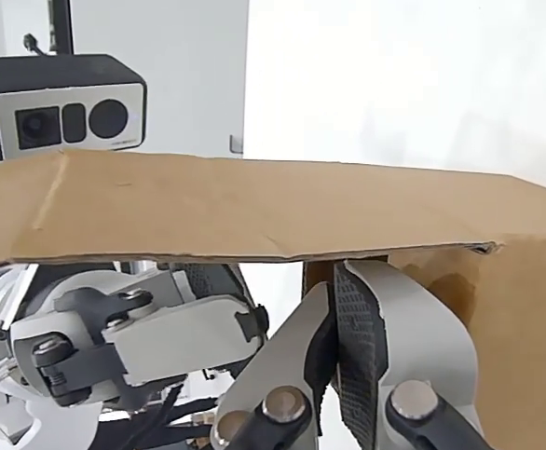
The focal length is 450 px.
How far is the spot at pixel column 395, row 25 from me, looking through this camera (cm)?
Around 27.2 centimeters
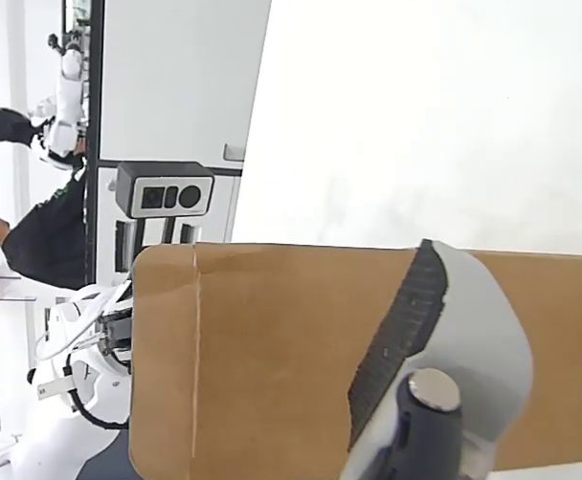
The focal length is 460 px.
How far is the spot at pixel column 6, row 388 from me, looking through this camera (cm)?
Around 499.8 centimeters
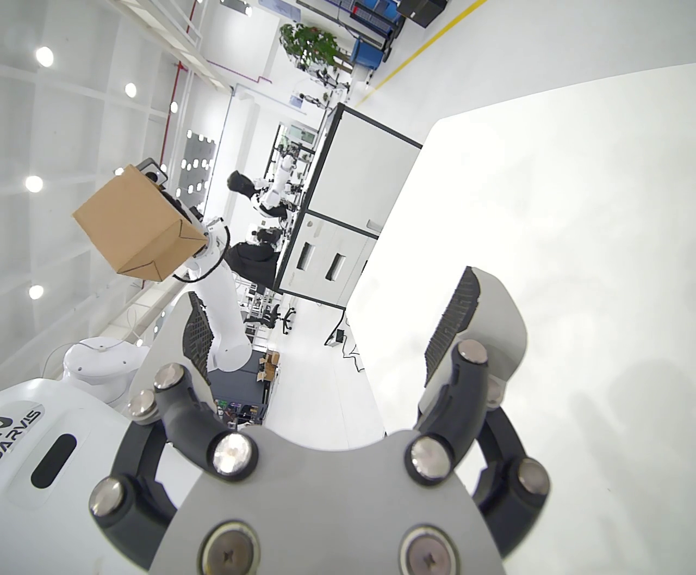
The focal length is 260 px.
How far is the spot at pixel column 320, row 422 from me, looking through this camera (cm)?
Around 235.2 centimeters
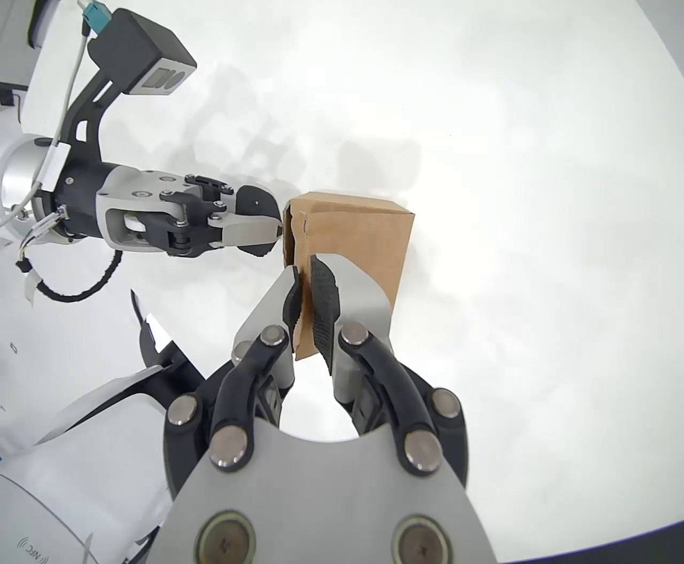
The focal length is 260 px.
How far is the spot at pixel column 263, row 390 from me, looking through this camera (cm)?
Around 7.5 centimeters
